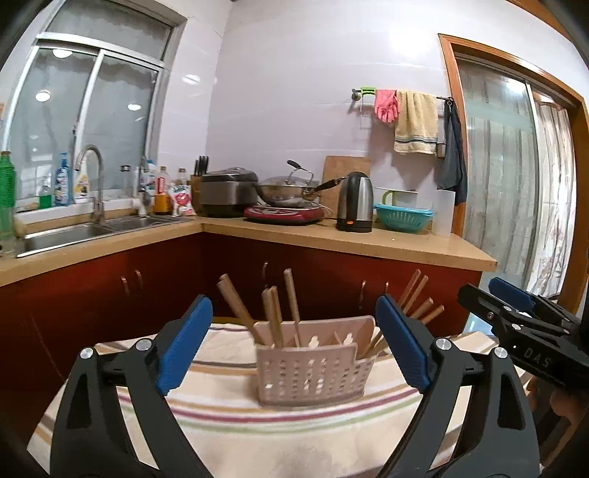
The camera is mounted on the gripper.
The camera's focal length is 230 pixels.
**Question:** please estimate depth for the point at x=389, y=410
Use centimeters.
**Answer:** 27.5 cm

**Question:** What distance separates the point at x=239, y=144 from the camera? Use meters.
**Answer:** 1.445 m

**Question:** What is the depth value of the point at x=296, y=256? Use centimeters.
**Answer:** 77.9 cm

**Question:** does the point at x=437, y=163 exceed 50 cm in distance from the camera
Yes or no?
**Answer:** Yes

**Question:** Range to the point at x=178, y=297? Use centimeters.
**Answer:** 82.1 cm

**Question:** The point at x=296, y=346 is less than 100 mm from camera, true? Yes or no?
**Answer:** No

